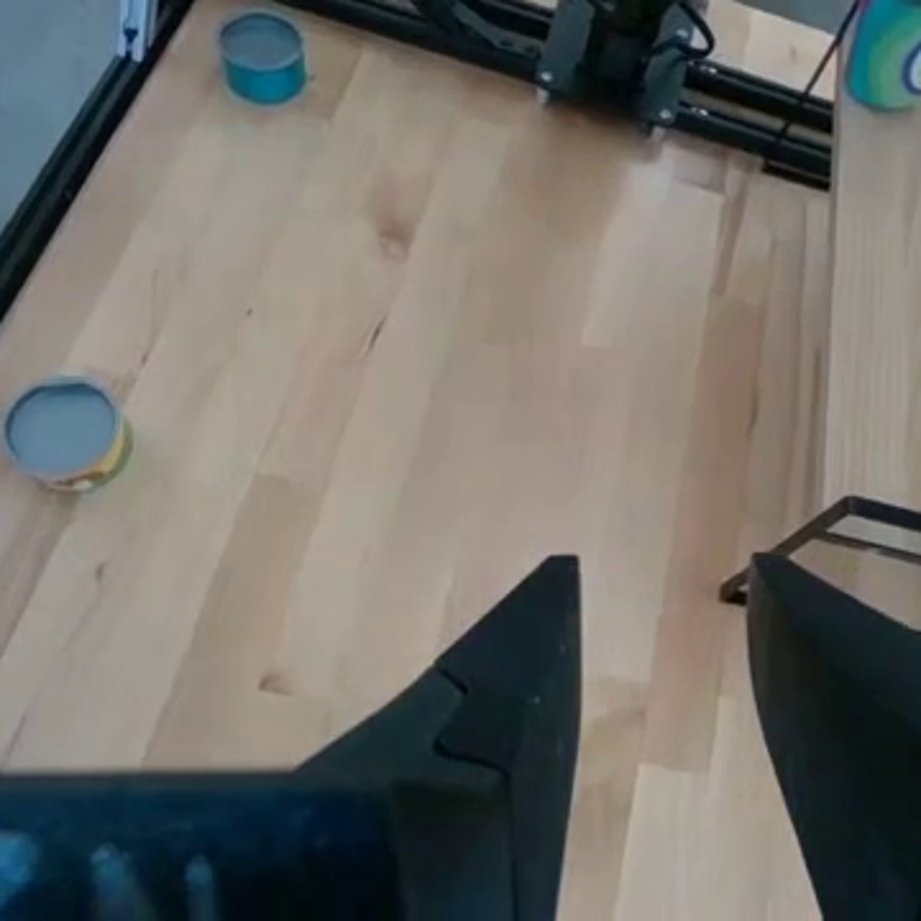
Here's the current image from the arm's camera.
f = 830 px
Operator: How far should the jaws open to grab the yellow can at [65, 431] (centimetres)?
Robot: 7.2
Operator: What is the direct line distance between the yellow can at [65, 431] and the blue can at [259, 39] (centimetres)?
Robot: 34.8
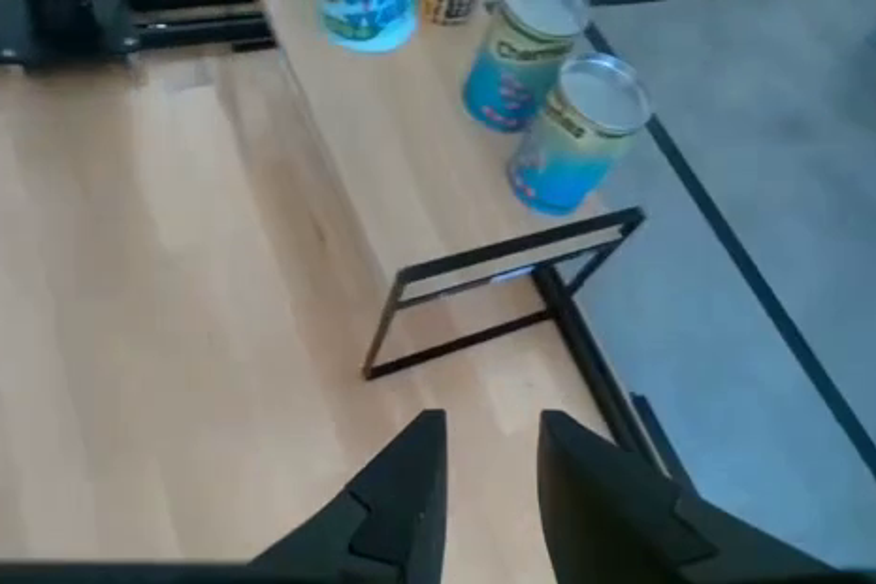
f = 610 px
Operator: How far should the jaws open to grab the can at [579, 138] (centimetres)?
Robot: 6.0
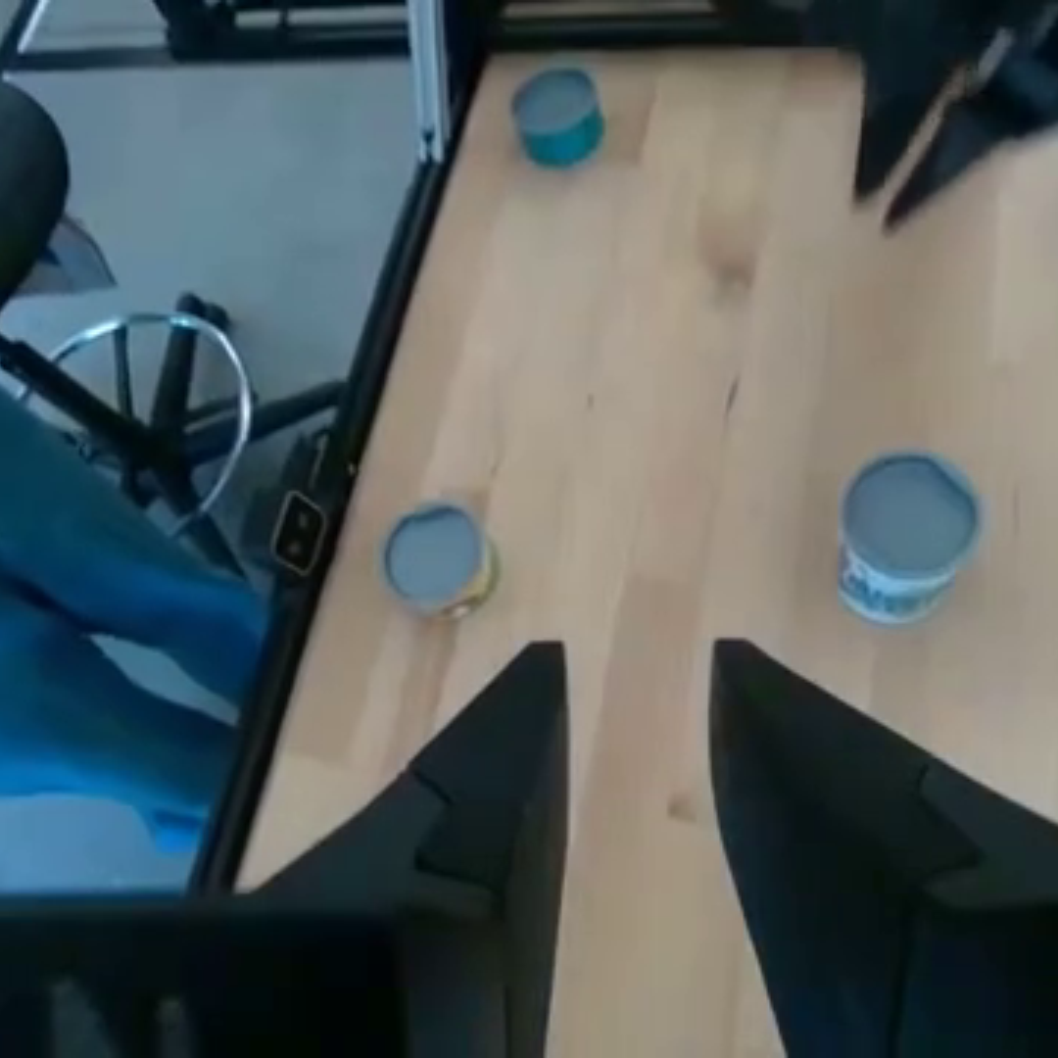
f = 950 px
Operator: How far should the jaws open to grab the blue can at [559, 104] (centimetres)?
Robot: 6.0
